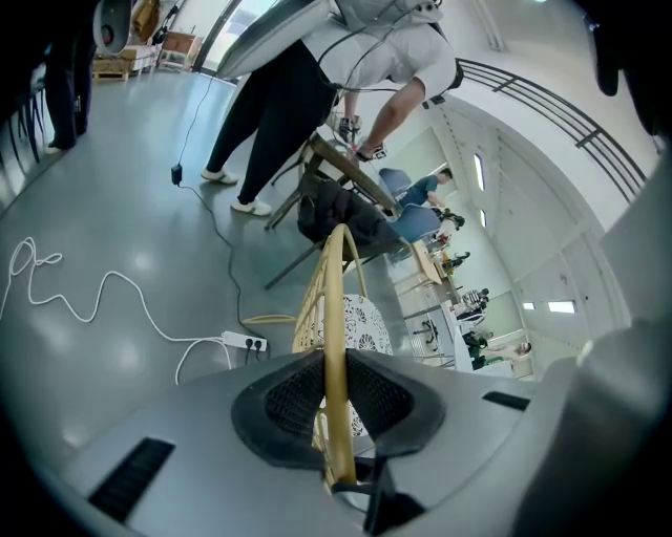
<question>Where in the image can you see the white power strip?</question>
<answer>(244, 343)</answer>
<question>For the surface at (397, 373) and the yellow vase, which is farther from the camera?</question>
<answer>I don't see any yellow vase in this image.</answer>
